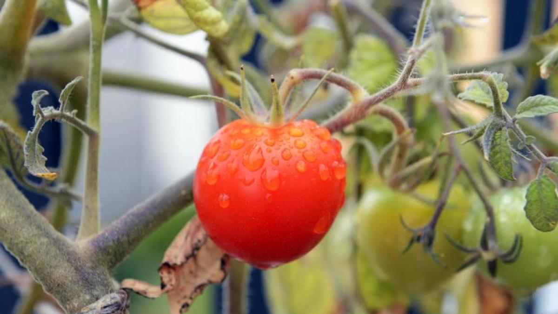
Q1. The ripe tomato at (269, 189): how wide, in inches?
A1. 1.9 in or so.

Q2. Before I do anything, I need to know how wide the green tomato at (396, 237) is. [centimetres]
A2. I'd estimate 5.2 cm.

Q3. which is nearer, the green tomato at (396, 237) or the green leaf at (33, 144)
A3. The closer one is the green leaf.

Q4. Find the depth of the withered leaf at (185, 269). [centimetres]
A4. It's about 34.6 cm away.

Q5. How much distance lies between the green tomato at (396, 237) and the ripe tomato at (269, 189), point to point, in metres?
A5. Just about 0.143 m.

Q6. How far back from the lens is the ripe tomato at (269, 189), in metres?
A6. About 0.310 m.

